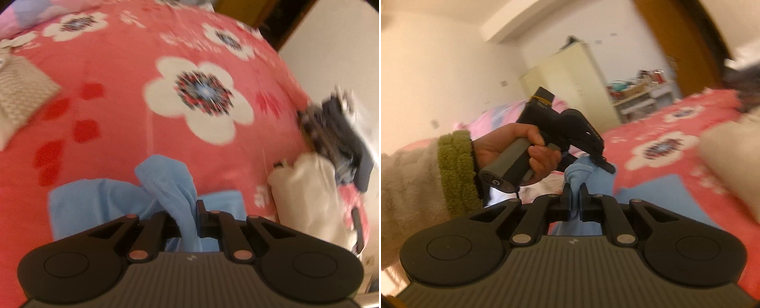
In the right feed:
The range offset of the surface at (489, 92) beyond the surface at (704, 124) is 1.4 m.
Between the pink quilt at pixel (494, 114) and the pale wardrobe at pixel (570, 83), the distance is 1.4 m.
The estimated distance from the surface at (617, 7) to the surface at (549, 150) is 2.9 m.
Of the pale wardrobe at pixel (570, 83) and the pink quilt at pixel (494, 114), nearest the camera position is the pink quilt.
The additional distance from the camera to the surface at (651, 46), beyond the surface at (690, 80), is 0.3 m.
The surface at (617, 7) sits 2.1 m from the camera.
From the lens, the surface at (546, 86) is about 2.4 m away.
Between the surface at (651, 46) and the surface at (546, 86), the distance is 1.7 m.
